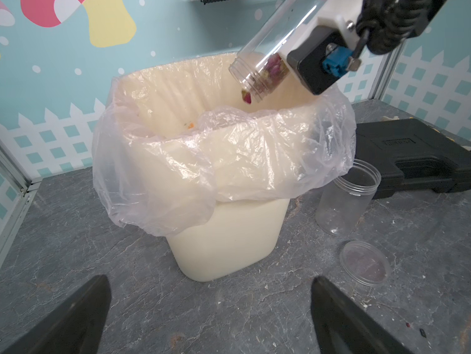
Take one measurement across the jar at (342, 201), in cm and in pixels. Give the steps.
Physical span ~ 13.1 cm
Edges: (324, 231), (367, 162)
Apparent span = sqrt((367 - 324)**2 + (231 - 162)**2) = 81 px
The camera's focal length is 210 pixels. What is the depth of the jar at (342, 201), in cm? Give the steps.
Distance from the camera = focal length * physical span / apparent span = 210 * 13.1 / 81 = 34.0 cm
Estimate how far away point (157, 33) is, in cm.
50.0
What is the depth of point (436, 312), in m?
0.285
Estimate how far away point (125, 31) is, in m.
0.481
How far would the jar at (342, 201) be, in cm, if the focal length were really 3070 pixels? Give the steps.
Distance from the camera = focal length * physical span / apparent span = 3070 * 13.1 / 81 = 496.5 cm
